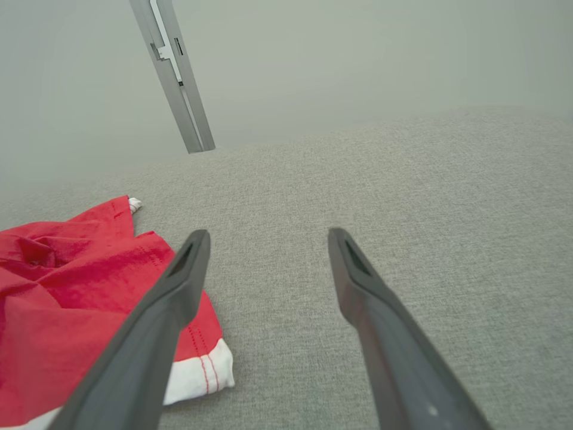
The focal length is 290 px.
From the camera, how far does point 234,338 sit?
0.186 m

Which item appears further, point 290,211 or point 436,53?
point 436,53

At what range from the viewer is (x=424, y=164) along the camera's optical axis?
1.021 feet

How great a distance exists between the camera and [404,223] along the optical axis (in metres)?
0.245

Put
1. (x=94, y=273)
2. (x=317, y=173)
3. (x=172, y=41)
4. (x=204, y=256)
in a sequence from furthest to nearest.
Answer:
(x=172, y=41) > (x=317, y=173) > (x=94, y=273) > (x=204, y=256)

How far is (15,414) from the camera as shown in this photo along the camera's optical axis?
0.503 ft

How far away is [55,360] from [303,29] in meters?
0.684

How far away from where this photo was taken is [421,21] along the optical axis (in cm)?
62.6

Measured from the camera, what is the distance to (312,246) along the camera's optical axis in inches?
9.32

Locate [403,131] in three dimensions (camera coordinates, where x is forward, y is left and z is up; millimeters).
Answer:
(386, -146, 105)

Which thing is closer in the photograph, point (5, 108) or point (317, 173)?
point (317, 173)

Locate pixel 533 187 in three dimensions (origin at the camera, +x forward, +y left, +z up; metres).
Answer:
(0.263, -0.206, 0.023)

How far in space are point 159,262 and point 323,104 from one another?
600 mm

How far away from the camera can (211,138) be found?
2.457ft

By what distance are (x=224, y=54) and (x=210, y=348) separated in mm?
642

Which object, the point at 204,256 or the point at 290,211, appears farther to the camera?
the point at 290,211

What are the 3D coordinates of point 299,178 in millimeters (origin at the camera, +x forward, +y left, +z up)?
(320, -14, 39)

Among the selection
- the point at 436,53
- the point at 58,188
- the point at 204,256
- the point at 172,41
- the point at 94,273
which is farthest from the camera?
the point at 436,53

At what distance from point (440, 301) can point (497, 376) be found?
0.046 m

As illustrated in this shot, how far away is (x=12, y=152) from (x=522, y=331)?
1.058 meters

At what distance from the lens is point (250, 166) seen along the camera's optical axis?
1.188ft

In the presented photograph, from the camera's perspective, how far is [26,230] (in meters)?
0.254

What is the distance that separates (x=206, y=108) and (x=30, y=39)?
0.409 meters
